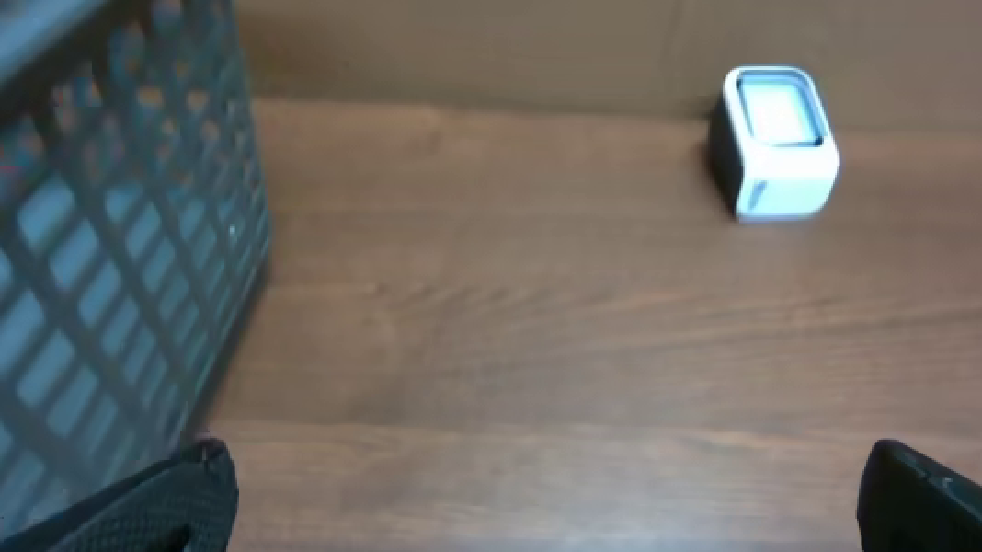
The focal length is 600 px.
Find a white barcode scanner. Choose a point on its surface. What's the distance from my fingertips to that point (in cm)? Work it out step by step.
Where the fingertips would meet: at (529, 474), depth: about 9.5 cm
White barcode scanner: at (773, 142), depth: about 52.0 cm
Ahead = object depth - fingertip depth = 52.0 - 9.5 = 42.5 cm
Right of the fingertips: about 20.8 cm
Down from the fingertips: about -13.9 cm
Straight-line distance = sqrt(ahead^2 + right^2 + down^2) = sqrt(42.5^2 + 20.8^2 + (-13.9)^2) = 49.3 cm
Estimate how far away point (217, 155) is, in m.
0.33
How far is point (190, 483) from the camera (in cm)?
7.9
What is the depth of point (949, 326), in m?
0.48
